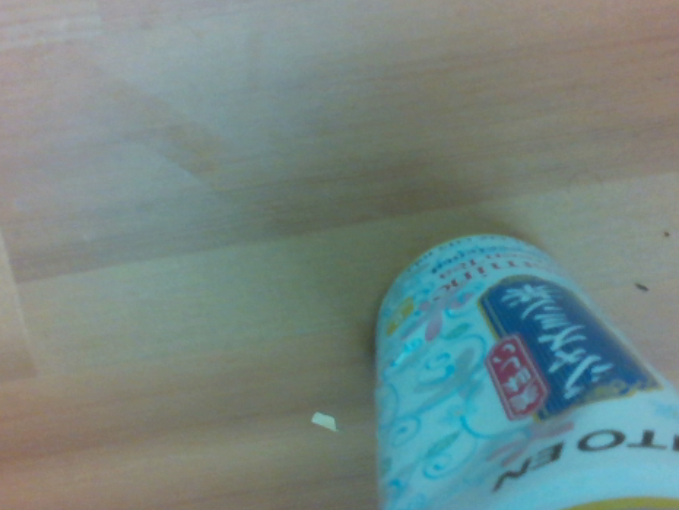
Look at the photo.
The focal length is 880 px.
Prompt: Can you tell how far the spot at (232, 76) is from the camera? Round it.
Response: 0.23 metres

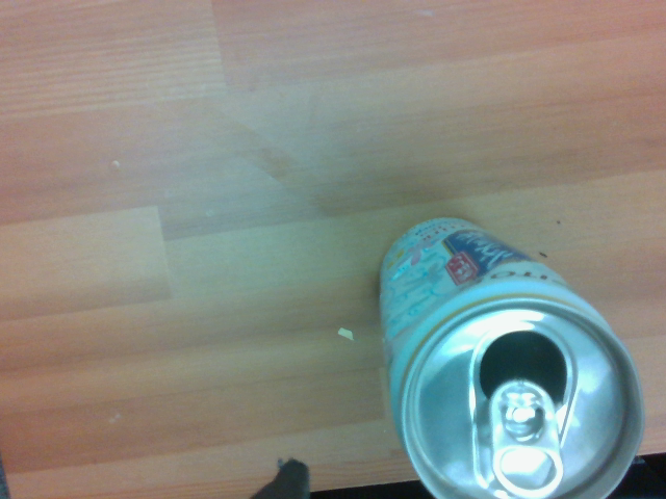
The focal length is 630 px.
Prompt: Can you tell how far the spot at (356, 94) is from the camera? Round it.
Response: 0.27 metres

